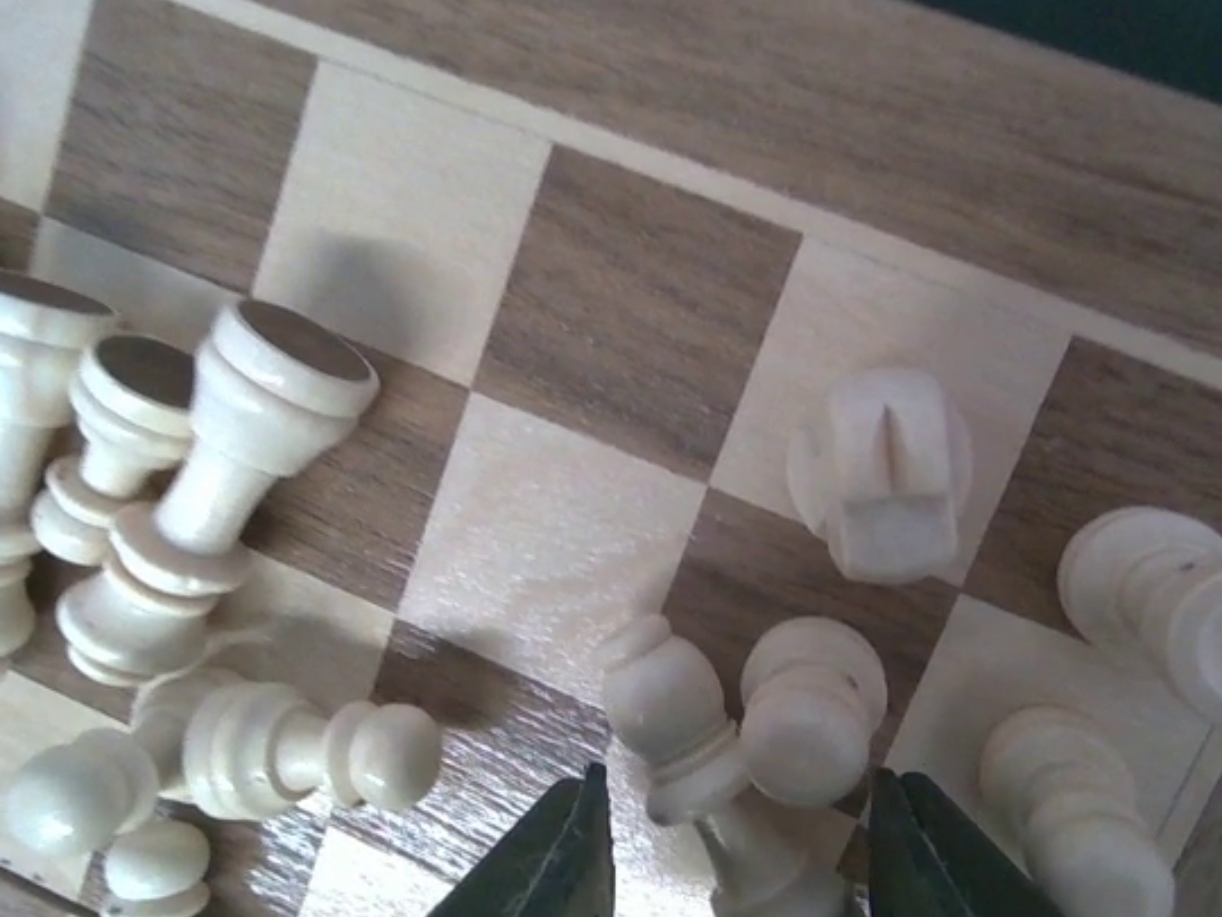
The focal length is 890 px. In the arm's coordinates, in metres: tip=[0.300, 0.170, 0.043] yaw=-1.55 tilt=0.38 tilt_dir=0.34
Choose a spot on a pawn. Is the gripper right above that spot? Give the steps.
Pawn: at (811, 687)
Going straight down, the gripper lands at: (740, 822)
Offset right in the picture ≈ 0.007 m
Offset up in the picture ≈ 0.019 m
Picture right, in the arm's axes = (cos(yaw), sin(yaw)) = (cos(-1.55), sin(-1.55)) = (0.021, -1.000)
Picture up, in the arm's axes = (-sin(yaw), cos(yaw)) = (1.000, 0.021)
Move = offset right · picture right + offset up · picture up = 0.007 · (0.021, -1.000) + 0.019 · (1.000, 0.021) = (0.019, -0.007) m
Target = tip + move = (0.300, 0.170) + (0.019, -0.007) = (0.319, 0.163) m
Distance to move = √(0.019² + (-0.007)²) = 0.02025 m
Lined up (within 0.02 m)? 0.02025 ≥ 0.02, so no
